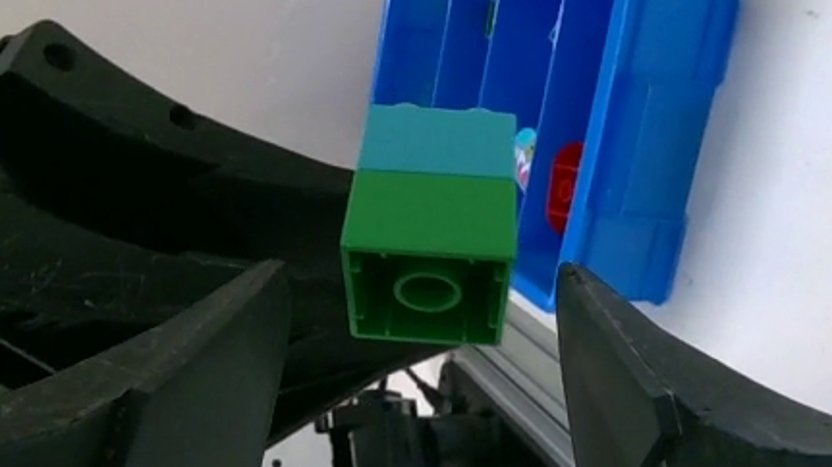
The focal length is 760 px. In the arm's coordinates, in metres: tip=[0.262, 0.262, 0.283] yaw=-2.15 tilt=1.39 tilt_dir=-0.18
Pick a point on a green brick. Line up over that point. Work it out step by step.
Green brick: pixel (429, 238)
Spot straight below the gripper: (419, 281)
Offset right in the image ≈ 0.014 m
Offset up in the image ≈ 0.006 m
Image right, in the arm's axes = (cos(yaw), sin(yaw)) = (cos(-2.15), sin(-2.15)) = (-0.547, -0.837)
Image up, in the arm's axes = (-sin(yaw), cos(yaw)) = (0.837, -0.547)
Move = offset right × image right + offset up × image up = 0.014 × (-0.547, -0.837) + 0.006 × (0.837, -0.547) = (-0.003, -0.015) m
Goal = tip + move = (0.262, 0.262) + (-0.003, -0.015) = (0.259, 0.247) m
Length of the move = √((-0.003)² + (-0.015)²) = 0.015 m
Lined up before the move (within 0.02 m)? 0.015 < 0.02, so yes
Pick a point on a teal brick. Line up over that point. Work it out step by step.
Teal brick: pixel (408, 139)
Spot straight below the gripper: (419, 281)
Offset right in the image ≈ 0.004 m
Offset up in the image ≈ 0.027 m
Image right, in the arm's axes = (cos(yaw), sin(yaw)) = (cos(-2.15), sin(-2.15)) = (-0.547, -0.837)
Image up, in the arm's axes = (-sin(yaw), cos(yaw)) = (0.837, -0.547)
Move = offset right × image right + offset up × image up = 0.004 × (-0.547, -0.837) + 0.027 × (0.837, -0.547) = (0.020, -0.018) m
Goal = tip + move = (0.262, 0.262) + (0.020, -0.018) = (0.282, 0.244) m
Length of the move = √(0.020² + (-0.018)²) = 0.027 m
Lined up before the move (within 0.02 m)? 0.027 ≥ 0.02, so no
